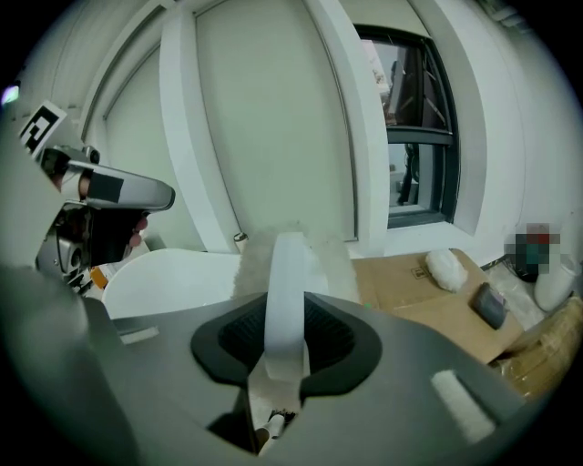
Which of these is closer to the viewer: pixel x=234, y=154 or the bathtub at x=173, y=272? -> pixel x=234, y=154
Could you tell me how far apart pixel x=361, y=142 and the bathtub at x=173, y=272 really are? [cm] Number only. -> 147.9
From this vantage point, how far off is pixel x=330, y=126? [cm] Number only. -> 59.2
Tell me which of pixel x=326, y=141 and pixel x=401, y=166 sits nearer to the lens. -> pixel x=326, y=141
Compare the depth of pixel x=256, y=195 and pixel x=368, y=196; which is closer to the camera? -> pixel x=368, y=196
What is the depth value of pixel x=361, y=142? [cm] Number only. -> 50.4
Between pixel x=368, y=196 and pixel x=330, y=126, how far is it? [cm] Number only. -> 40.1
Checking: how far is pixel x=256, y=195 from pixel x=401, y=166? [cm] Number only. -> 100.6
